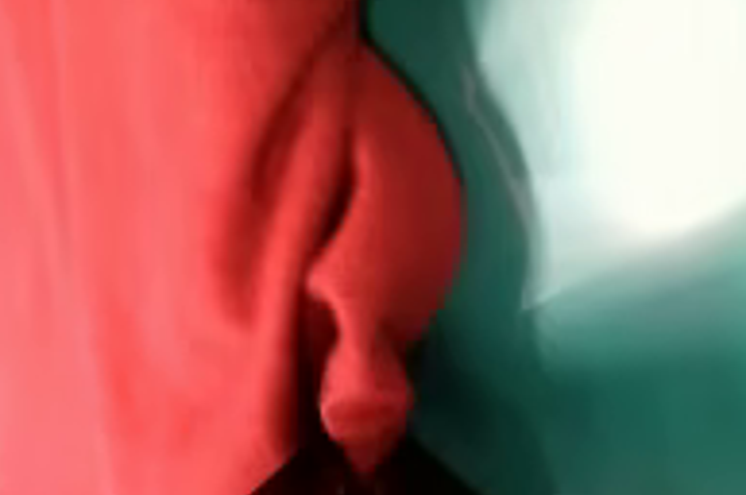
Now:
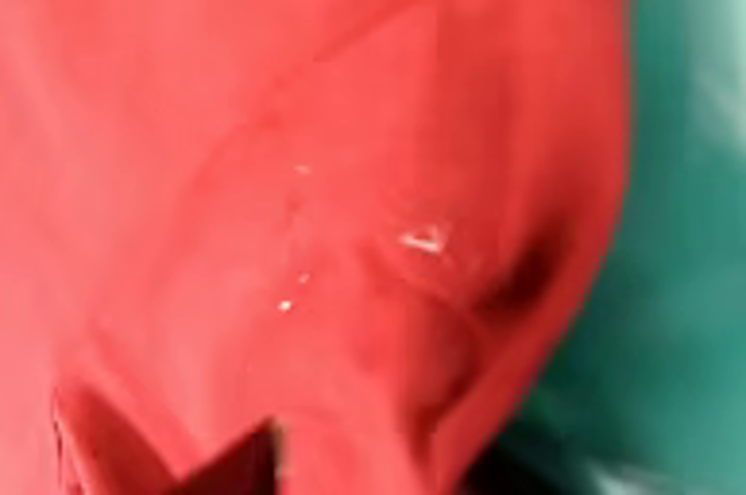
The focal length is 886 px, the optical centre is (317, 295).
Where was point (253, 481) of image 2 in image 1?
on the gripper
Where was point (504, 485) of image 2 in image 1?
on the gripper
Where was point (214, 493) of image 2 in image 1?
on the gripper
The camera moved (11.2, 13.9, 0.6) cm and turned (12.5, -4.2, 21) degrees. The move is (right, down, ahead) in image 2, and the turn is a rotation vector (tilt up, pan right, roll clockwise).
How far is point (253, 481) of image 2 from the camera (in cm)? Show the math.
In image 1: it moves with the camera, so can't triangulate
Estimated depth: about 16.1 cm
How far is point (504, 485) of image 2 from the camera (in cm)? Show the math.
In image 1: it moves with the camera, so can't triangulate
Estimated depth: about 15.3 cm
